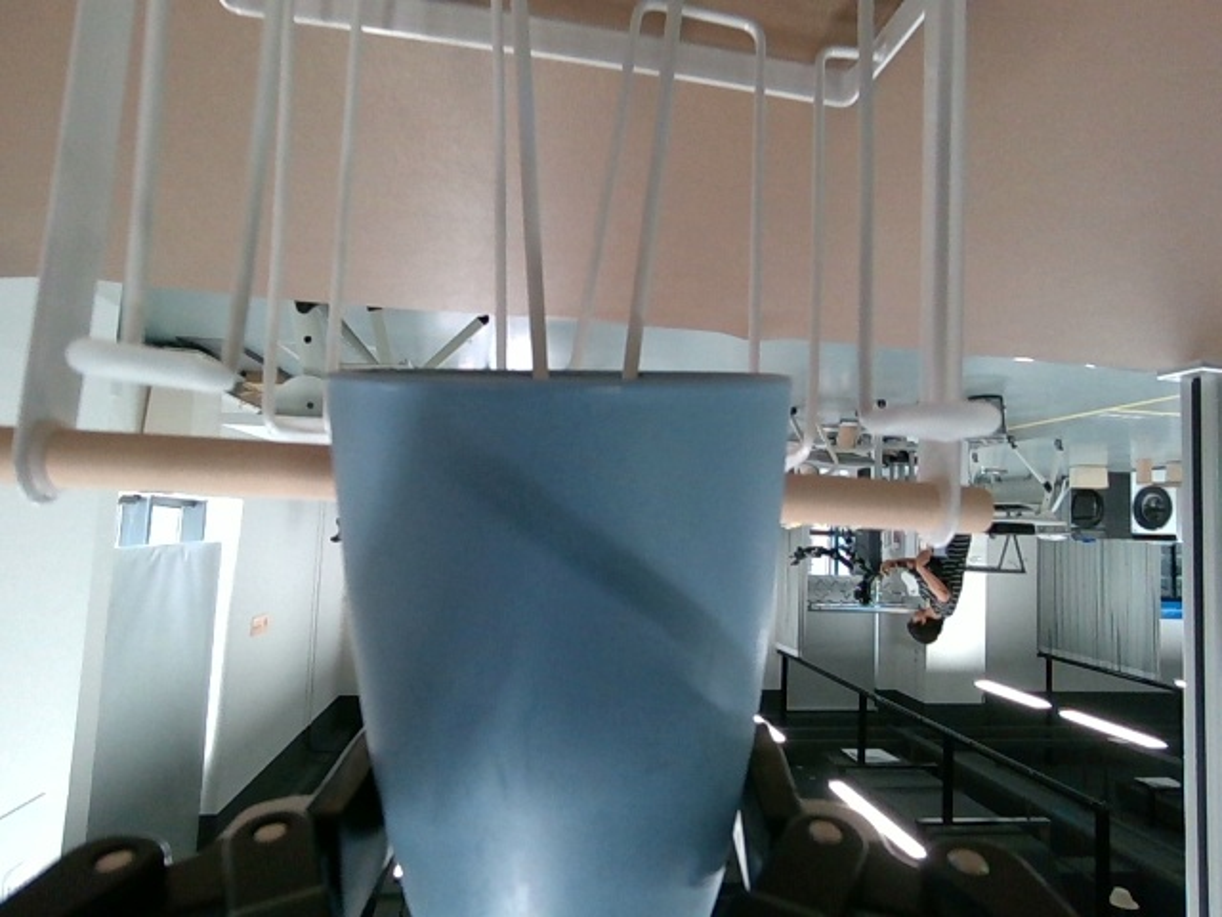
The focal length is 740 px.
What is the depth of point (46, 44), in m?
0.279
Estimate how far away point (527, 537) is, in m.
0.108
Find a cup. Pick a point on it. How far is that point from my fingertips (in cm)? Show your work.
Where the fingertips would meet: at (570, 746), depth ≈ 16.4 cm
Cup: at (554, 631), depth ≈ 11.2 cm
Ahead = object depth - fingertip depth = 11.2 - 16.4 = -5.2 cm
Right of the fingertips ≈ 0.1 cm
Down from the fingertips ≈ -3.7 cm
Total distance = √(ahead² + right² + down²) = √((-5.2)² + 0.1² + (-3.7)²) = 6.4 cm
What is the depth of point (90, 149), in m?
0.162
